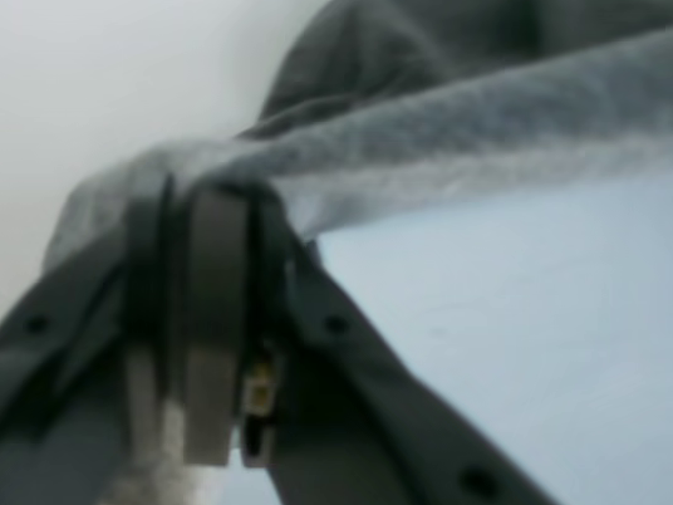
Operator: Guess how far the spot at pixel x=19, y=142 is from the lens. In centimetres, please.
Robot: 28.6
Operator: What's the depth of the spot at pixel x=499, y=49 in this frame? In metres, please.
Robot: 0.297
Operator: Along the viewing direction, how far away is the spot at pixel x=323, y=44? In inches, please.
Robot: 11.8
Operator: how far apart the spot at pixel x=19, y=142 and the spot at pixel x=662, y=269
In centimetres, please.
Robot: 28.2
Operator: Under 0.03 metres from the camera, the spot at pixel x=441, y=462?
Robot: No.
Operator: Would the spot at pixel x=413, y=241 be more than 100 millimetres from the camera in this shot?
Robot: Yes.
